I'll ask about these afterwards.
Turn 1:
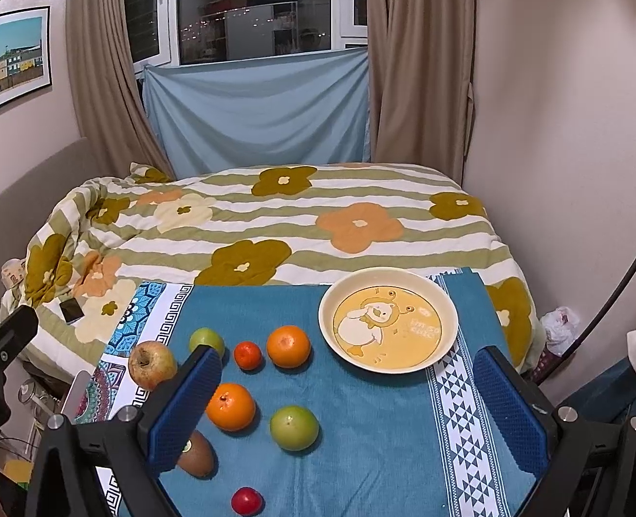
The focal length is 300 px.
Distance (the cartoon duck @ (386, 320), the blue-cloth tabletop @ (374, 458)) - 20.9 cm
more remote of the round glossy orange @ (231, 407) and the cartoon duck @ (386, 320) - the cartoon duck
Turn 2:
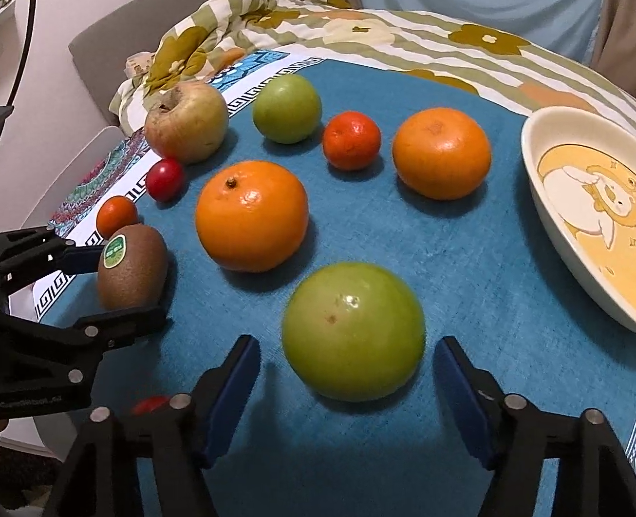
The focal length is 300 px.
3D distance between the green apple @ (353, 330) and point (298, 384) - 5.9 cm
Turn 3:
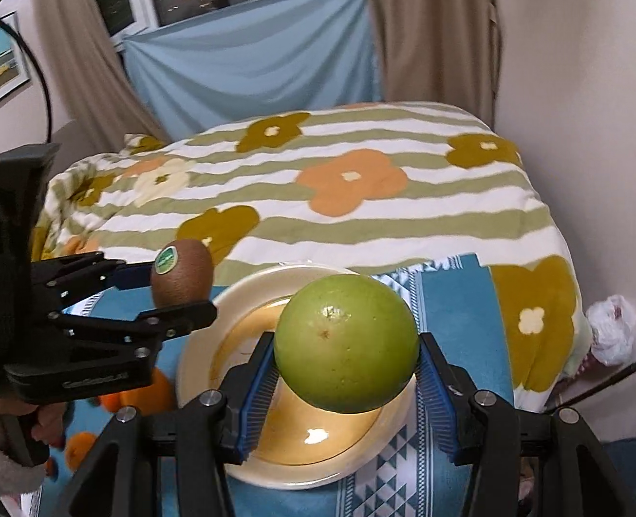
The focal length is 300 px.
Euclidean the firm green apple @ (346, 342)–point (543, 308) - 47.4 cm
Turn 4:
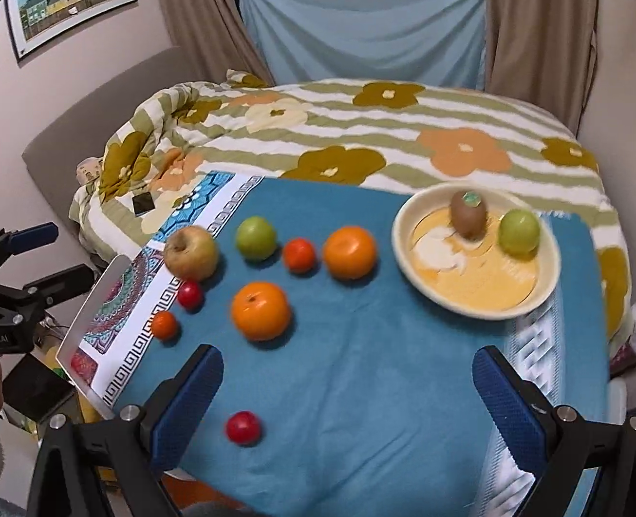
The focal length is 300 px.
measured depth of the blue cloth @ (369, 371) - 26.2 cm
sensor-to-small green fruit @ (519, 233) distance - 27.7 cm
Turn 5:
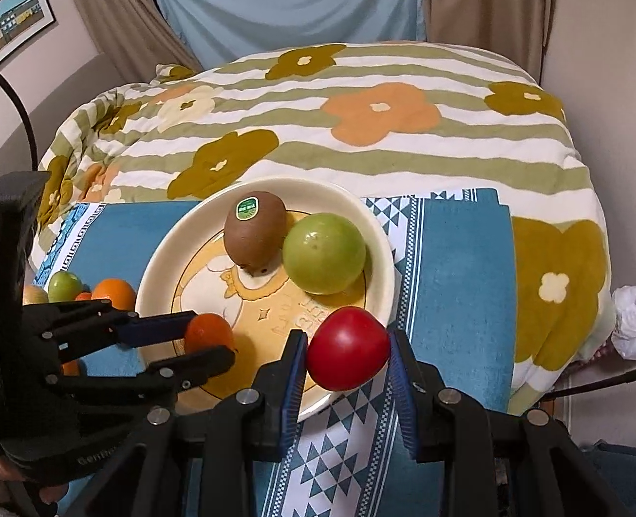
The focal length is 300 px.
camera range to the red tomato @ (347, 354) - 10.4 cm
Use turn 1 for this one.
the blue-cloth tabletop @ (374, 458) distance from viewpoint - 27.8 cm
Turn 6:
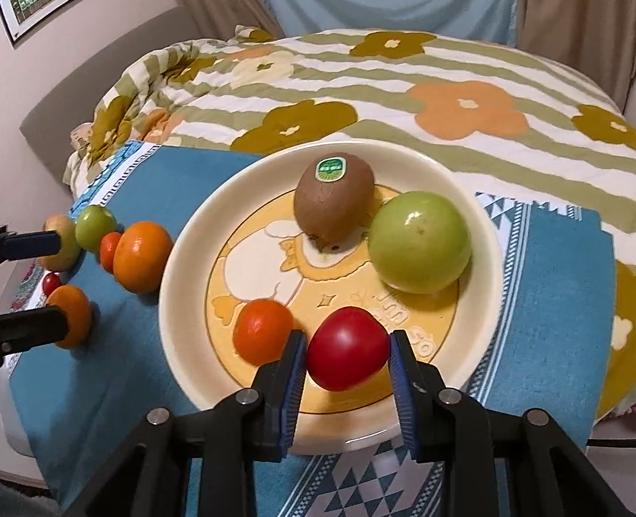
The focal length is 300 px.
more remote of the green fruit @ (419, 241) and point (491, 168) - point (491, 168)
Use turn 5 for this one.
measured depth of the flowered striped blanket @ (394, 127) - 60.0 cm
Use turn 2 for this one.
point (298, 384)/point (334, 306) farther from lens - point (298, 384)
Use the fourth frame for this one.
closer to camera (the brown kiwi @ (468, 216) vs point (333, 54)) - the brown kiwi @ (468, 216)
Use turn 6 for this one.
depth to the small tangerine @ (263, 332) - 13.7 cm
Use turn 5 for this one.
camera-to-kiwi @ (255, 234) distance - 21.4 cm
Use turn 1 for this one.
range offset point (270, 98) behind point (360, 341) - 103.5 cm
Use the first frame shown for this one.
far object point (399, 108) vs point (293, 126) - point (293, 126)
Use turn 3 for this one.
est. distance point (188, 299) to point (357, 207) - 55.3 cm
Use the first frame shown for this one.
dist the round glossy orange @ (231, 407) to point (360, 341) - 20.1 cm
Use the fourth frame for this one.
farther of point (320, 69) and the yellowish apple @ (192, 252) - point (320, 69)
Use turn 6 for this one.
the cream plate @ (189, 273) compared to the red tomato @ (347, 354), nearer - the red tomato
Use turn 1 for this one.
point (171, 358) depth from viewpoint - 35.5 cm
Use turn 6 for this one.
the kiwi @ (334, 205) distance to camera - 17.2 cm
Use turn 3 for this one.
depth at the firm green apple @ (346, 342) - 8.5 cm
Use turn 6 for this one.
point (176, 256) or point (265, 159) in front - point (176, 256)
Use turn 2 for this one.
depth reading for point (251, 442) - 11.7 cm
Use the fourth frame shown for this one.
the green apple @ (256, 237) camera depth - 34.2 cm
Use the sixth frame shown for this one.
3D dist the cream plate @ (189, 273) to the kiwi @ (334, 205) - 10.6 cm
